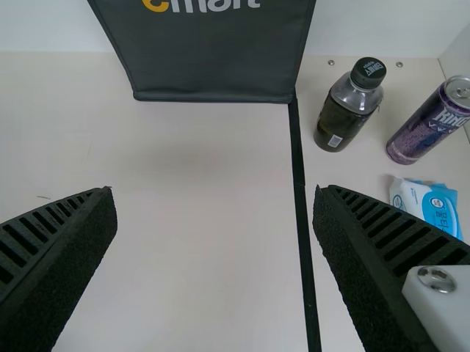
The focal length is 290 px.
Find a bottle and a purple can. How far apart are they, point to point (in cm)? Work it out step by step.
Bottle: pixel (355, 97), depth ≈ 39.3 cm
Purple can: pixel (444, 113), depth ≈ 37.8 cm
Difference across the image ≈ 11.6 cm
Depth difference = 39.3 - 37.8 = 1.5 cm
Straight-line distance = √(difference across the image² + depth difference²) = √(11.6² + 1.5²) = 11.7 cm
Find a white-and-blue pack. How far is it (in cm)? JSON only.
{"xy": [431, 202], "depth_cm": 42.3}
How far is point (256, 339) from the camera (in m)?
0.381
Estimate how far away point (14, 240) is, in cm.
7.6
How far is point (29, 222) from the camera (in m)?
0.083
